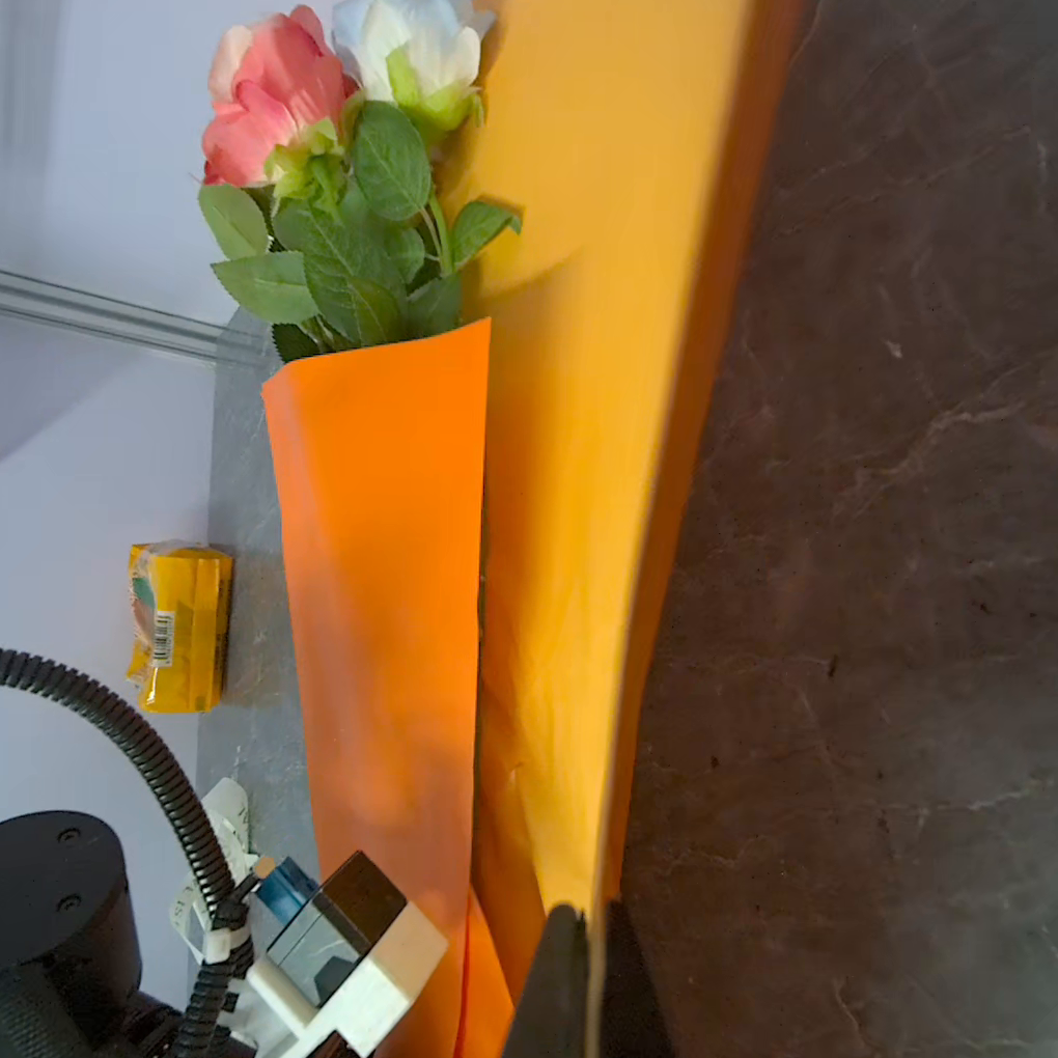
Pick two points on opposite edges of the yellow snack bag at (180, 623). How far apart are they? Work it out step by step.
Actual span ≈ 14.0 cm
Opposite edges: (180, 547), (180, 714)
Span in pixels = 714 − 547 = 167 px
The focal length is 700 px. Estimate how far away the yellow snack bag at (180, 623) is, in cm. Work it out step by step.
Distance from the camera = focal length × actual span ÷ span in pixels = 700 × 14.0 ÷ 167 = 58.7 cm
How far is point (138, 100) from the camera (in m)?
0.493
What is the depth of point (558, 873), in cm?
25.4
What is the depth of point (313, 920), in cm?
22.1
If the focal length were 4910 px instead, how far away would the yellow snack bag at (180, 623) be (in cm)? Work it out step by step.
Distance from the camera = focal length × actual span ÷ span in pixels = 4910 × 14.0 ÷ 167 = 411.6 cm
